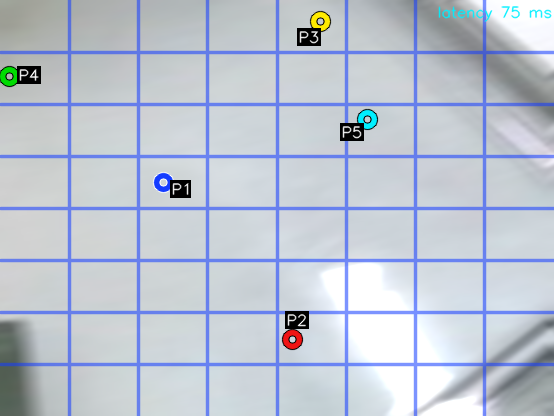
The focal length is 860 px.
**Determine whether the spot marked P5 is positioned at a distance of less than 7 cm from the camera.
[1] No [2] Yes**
[1]

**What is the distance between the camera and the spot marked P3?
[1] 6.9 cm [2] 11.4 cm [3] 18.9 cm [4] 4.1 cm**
[3]

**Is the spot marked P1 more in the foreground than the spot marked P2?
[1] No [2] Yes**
[1]

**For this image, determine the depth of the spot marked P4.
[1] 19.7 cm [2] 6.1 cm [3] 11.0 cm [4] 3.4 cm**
[1]

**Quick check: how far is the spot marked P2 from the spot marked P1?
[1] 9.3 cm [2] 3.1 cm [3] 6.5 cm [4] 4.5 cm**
[4]

